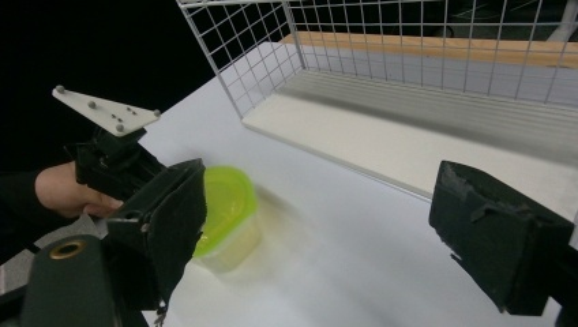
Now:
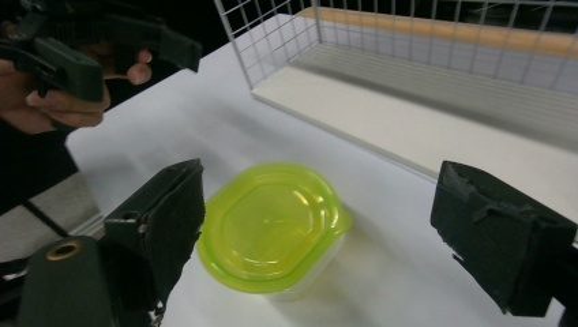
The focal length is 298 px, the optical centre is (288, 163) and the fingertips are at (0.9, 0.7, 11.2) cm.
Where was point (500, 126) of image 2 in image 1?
[472, 138]
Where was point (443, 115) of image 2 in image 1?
[419, 130]
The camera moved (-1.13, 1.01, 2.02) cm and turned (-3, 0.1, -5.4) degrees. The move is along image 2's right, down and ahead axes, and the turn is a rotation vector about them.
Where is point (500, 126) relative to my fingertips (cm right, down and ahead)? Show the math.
Match in image 1: (472, 138)
Lens distortion: small
Without the rotation = (472, 138) rotated by (3, -0.1, 5.4) degrees = (474, 140)
Disparity in x = 474 - 500 = -26 px
Pixels from centre = 474 - 288 = 186 px
Depth = (focal length * move right - pixels from centre * move ahead) / disparity = (298 * (-1.13) - 186 * 2.02) / (-26) = (-336.74 - 375.72) / (-26) = -712.46 / (-26) = 27.4 cm
Right of the camera ≈ 19.8 cm
Down from the camera ≈ -3.5 cm
From the fingertips = (right, down, depth) - fingertips = (19.8, -3.5, 27.4) - (0.9, 0.7, 11.2) = (18.9, -4.2, 16.2) cm
Between the fingers? no
